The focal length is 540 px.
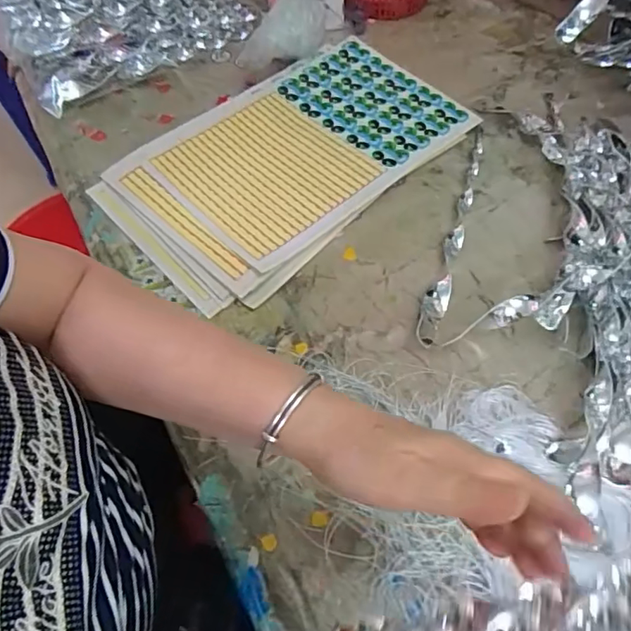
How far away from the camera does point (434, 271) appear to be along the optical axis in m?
0.510

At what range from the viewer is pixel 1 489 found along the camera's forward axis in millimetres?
248

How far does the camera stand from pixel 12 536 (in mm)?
249

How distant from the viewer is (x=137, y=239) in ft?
1.793

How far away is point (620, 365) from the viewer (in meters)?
0.421

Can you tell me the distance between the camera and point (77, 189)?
1.920ft

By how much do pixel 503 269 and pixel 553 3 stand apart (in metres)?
0.523

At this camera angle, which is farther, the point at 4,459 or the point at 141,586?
the point at 141,586

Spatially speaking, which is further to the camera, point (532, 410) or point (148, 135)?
point (148, 135)

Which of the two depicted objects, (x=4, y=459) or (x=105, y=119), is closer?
(x=4, y=459)

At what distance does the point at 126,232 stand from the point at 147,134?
0.479 ft

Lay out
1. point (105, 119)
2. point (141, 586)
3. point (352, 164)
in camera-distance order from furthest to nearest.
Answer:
point (105, 119) > point (352, 164) > point (141, 586)

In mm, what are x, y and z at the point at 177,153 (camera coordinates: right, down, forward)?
(-151, -178, 595)

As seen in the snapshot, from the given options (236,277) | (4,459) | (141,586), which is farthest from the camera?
(236,277)

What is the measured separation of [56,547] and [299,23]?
23.71 inches

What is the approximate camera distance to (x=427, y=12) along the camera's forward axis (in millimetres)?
746

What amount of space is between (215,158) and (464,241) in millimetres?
284

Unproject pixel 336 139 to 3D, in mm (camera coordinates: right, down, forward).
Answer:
(25, -197, 596)

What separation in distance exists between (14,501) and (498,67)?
2.277 ft

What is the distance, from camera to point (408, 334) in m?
0.474

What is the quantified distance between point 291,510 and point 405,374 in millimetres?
144

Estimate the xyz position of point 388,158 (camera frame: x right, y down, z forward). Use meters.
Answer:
(0.079, -0.170, 0.571)

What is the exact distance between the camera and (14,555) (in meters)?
0.249
